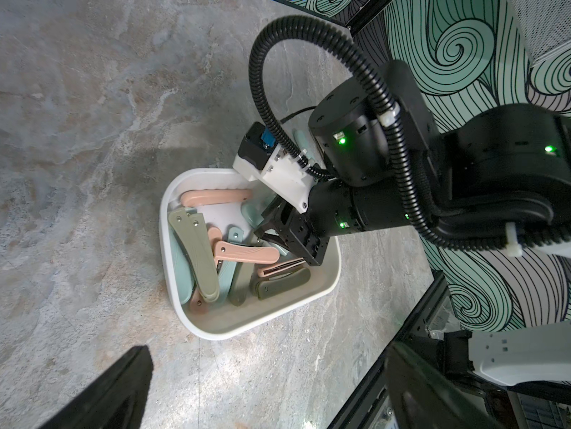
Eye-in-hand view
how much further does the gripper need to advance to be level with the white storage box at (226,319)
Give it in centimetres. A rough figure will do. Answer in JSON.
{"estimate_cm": 13}
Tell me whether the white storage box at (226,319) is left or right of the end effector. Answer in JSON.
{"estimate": "left"}
